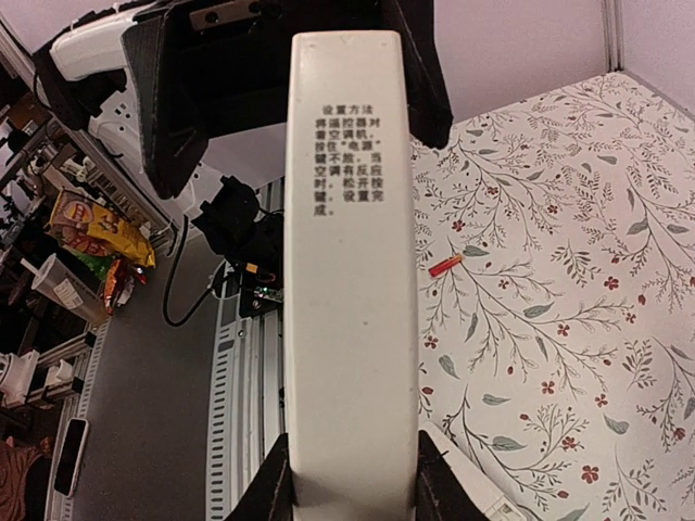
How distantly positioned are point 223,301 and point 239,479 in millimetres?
280

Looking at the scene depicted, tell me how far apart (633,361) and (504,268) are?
18.0cm

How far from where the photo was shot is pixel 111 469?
0.430 m

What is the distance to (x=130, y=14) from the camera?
0.235 m

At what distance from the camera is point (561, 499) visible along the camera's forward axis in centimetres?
23.0

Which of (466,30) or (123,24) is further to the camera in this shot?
(466,30)

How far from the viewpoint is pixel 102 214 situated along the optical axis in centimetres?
65.9

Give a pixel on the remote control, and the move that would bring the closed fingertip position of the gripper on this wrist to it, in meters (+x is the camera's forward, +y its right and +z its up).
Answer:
[350,272], offset (-0.017, -0.001, 0.049)

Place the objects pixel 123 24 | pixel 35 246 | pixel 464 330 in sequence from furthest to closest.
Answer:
pixel 35 246 → pixel 464 330 → pixel 123 24

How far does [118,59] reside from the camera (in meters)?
0.271

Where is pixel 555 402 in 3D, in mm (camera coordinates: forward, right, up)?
(287, 189, -132)

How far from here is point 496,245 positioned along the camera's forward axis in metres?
0.421

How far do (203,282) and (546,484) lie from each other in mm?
576

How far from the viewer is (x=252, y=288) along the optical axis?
523 millimetres

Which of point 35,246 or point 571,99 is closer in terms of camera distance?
point 571,99

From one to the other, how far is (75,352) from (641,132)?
1.158 meters

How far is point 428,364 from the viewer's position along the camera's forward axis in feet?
1.204

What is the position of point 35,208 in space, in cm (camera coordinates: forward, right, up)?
(230.6, -262.1, 41.3)
